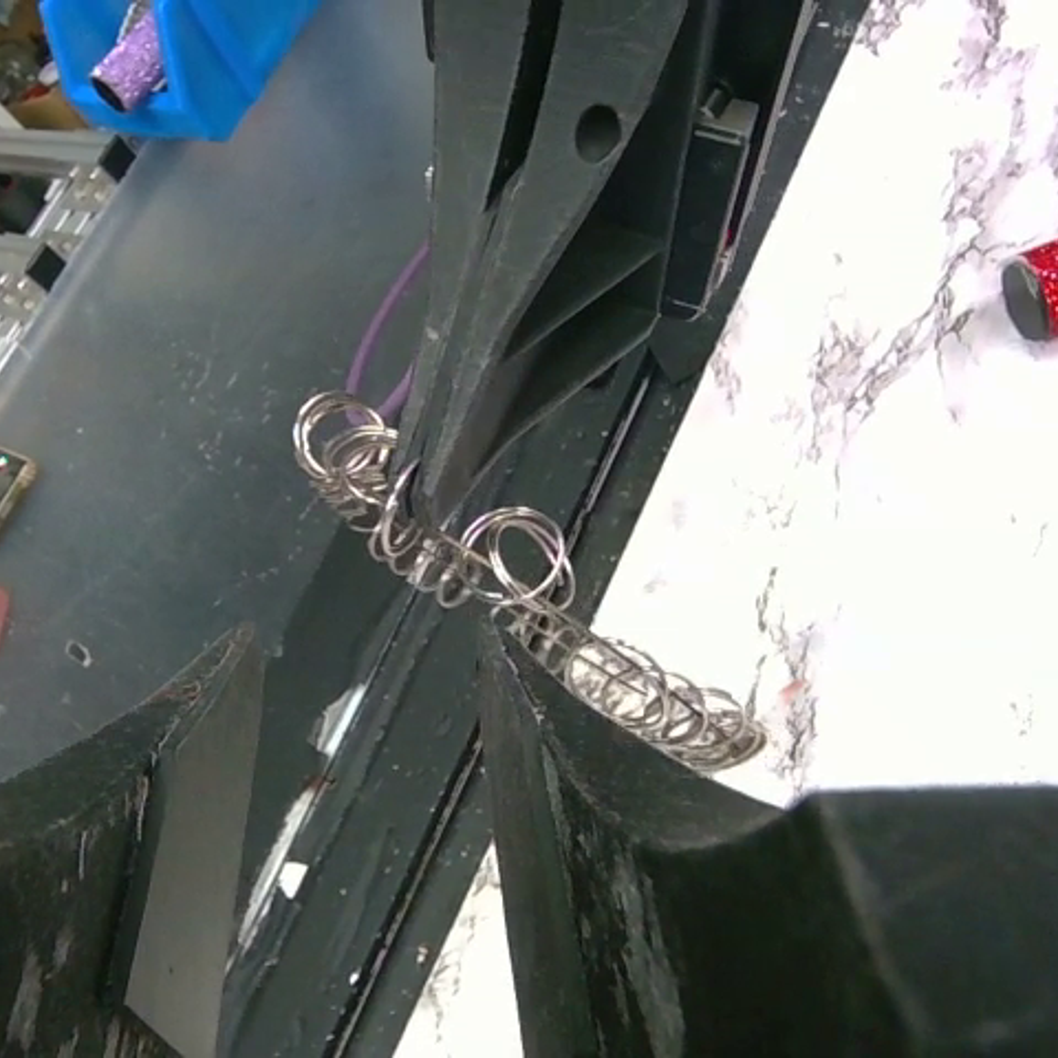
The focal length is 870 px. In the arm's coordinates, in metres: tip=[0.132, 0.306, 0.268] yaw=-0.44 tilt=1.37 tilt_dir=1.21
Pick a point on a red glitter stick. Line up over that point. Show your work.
Red glitter stick: pixel (1054, 281)
Going straight down, the gripper lands at: (629, 840)
Error right in the image ≈ 0.204 m
Error up in the image ≈ 0.196 m
Image right, in the arm's axes = (cos(yaw), sin(yaw)) = (cos(-0.44), sin(-0.44)) = (0.905, -0.426)
Image up, in the arm's axes = (-sin(yaw), cos(yaw)) = (0.426, 0.905)
Move = error right × image right + error up × image up = 0.204 × (0.905, -0.426) + 0.196 × (0.426, 0.905) = (0.268, 0.090) m
Goal = tip + move = (0.132, 0.306) + (0.268, 0.090) = (0.400, 0.396) m
Distance to move = √(0.268² + 0.090²) = 0.283 m
Already lined up (within 0.02 m)? 0.283 ≥ 0.02, so no
